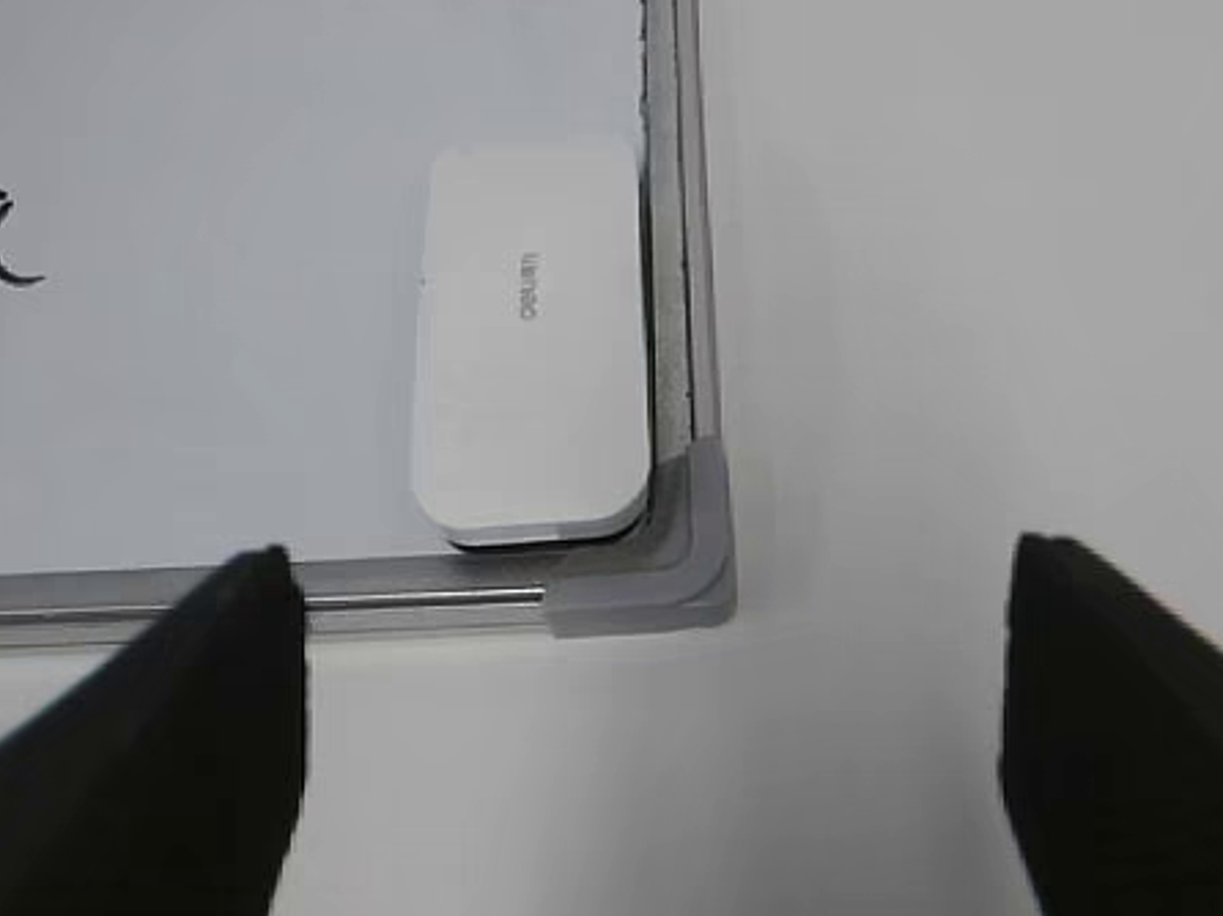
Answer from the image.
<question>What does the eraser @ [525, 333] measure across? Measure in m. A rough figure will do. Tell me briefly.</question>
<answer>0.06 m, roughly.</answer>
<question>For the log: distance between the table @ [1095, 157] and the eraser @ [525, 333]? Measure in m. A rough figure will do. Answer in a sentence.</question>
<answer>My estimate is 0.19 m.</answer>
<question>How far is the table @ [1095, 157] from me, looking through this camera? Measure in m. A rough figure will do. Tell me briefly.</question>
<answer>0.42 m.</answer>
